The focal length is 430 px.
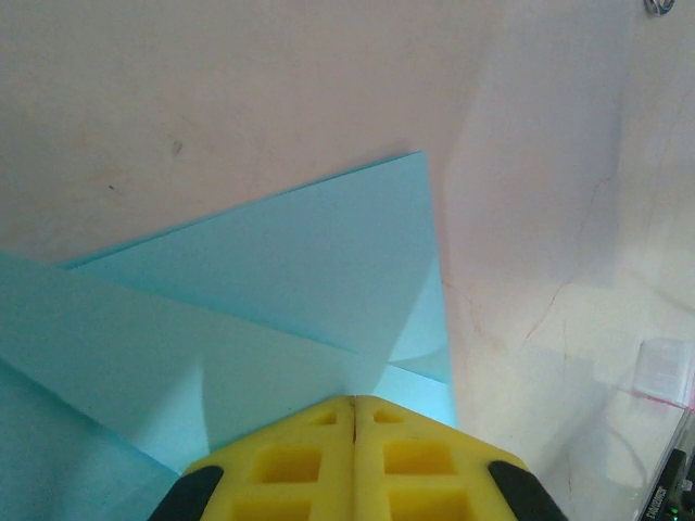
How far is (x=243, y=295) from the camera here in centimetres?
7.4

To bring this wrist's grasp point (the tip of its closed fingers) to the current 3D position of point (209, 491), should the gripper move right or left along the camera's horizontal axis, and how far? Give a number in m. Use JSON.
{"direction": "left", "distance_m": 0.021}

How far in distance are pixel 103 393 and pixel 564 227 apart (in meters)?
0.168

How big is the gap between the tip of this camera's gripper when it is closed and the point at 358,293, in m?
0.027

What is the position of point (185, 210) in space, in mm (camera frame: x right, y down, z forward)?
(-26, -8, 67)

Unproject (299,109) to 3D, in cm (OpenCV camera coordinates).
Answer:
(-0.9, -2.8, 7.9)

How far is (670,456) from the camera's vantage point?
0.419 meters

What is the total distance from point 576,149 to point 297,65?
13.9 centimetres

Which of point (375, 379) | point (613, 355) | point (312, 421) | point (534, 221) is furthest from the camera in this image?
point (613, 355)

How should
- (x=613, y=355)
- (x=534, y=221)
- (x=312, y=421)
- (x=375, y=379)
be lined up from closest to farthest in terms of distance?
(x=312, y=421) < (x=375, y=379) < (x=534, y=221) < (x=613, y=355)

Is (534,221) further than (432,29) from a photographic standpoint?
Yes

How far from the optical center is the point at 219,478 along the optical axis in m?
0.061

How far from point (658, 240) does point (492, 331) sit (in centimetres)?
22.3

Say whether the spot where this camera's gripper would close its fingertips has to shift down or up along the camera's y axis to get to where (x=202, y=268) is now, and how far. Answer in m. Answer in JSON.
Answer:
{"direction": "up", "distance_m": 0.033}

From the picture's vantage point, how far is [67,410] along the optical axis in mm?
58

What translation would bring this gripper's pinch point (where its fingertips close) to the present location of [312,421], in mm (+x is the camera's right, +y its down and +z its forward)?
(-8, -5, -15)

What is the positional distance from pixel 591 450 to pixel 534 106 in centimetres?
19.2

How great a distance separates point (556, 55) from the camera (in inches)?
5.94

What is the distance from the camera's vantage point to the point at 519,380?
158mm

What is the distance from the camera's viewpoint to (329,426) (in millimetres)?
77

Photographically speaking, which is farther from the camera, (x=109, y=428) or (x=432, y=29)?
(x=432, y=29)

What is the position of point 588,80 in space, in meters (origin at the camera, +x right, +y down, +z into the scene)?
(0.098, -0.074, 0.173)

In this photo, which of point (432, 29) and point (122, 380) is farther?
point (432, 29)

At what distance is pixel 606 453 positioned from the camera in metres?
0.254

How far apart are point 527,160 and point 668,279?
0.854ft

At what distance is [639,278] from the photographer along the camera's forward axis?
10.30 inches

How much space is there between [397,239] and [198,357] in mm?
53
